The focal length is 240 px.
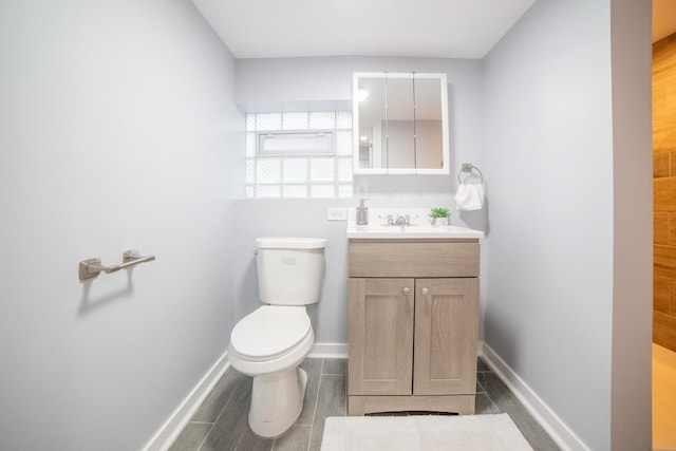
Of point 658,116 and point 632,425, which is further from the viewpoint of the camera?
point 658,116

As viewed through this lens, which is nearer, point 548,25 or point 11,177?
point 11,177

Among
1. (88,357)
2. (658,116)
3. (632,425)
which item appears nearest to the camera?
(88,357)

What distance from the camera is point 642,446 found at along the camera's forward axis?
2.99 ft

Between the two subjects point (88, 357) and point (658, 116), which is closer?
point (88, 357)

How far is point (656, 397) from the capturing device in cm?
125

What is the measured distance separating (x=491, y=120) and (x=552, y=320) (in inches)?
49.0

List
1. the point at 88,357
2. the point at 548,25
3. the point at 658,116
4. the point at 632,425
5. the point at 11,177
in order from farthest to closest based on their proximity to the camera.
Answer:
1. the point at 658,116
2. the point at 548,25
3. the point at 632,425
4. the point at 88,357
5. the point at 11,177

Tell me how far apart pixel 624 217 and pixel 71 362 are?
6.22 ft

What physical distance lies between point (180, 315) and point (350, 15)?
5.96ft

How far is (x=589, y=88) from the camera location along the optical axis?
3.19 feet

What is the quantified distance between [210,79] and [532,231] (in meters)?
2.00

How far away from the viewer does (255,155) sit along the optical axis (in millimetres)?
1881

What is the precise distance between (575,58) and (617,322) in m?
1.08

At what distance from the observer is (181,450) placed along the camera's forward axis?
1062 millimetres

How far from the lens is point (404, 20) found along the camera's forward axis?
138 centimetres

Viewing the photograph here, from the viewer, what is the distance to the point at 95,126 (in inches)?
30.9

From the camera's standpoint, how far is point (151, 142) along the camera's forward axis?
1.01 meters

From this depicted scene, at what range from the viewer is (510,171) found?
4.76 feet

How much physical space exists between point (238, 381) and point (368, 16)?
7.43 ft

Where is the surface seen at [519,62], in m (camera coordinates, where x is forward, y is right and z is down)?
(1.37, 1.02, -0.92)

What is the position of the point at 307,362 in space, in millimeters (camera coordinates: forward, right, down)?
(1687, -209, 955)

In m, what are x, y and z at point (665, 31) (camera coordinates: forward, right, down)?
(1.48, 2.00, -1.18)
